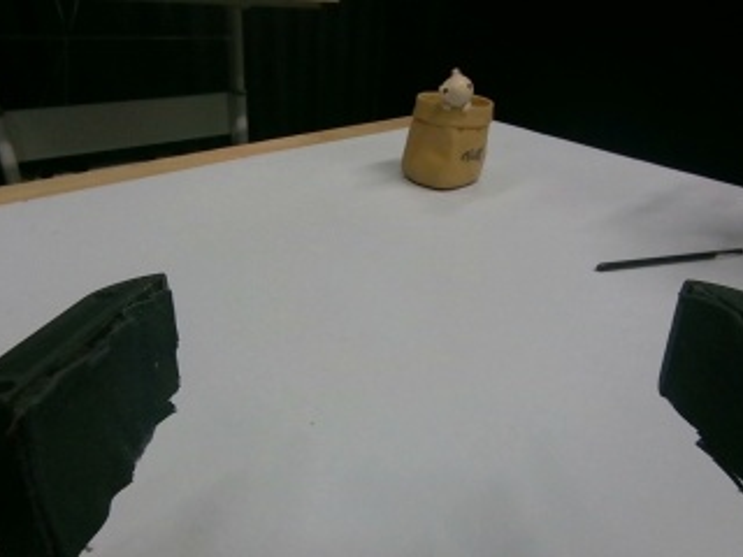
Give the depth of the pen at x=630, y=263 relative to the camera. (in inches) Around 14.9 in.
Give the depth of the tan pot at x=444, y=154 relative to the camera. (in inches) Around 18.3 in.
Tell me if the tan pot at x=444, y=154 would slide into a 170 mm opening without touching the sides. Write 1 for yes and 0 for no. 1
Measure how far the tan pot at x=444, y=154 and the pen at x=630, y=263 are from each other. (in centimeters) About 18.6 cm.
